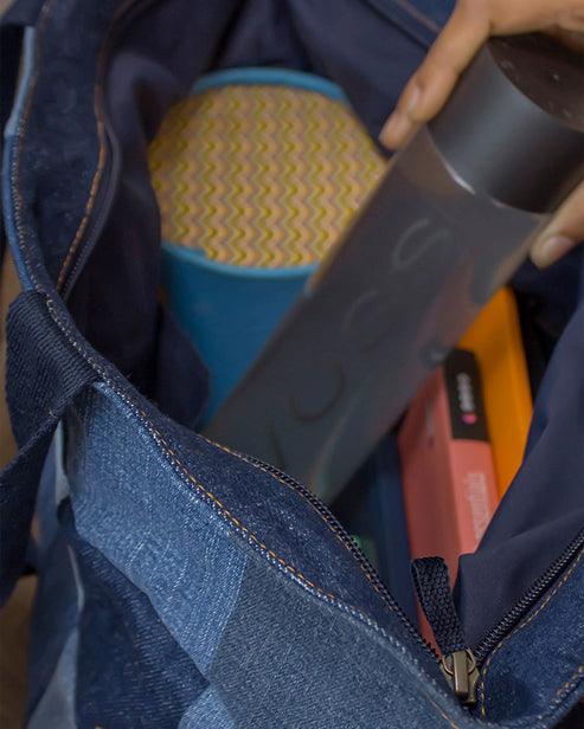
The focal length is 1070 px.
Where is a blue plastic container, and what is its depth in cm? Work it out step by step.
Pixel: (226, 288)
Edge pixels: (207, 418), (269, 70)
Apparent size = √((269 - 207)² + (418 - 70)²) = 353 px
Physical size ≈ 17.0 cm
Depth = focal length × physical size / apparent size = 1070 × 17.0 / 353 = 51.5 cm
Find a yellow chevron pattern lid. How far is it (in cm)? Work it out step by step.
Pixel: (261, 174)
Edge pixels: (152, 179), (384, 167)
Apparent size = √((384 - 152)² + (179 - 167)²) = 232 px
Physical size ≈ 11.5 cm
Depth = focal length × physical size / apparent size = 1070 × 11.5 / 232 = 53.0 cm
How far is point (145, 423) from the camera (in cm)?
33.2
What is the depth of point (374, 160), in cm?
54.3
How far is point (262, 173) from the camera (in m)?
0.530
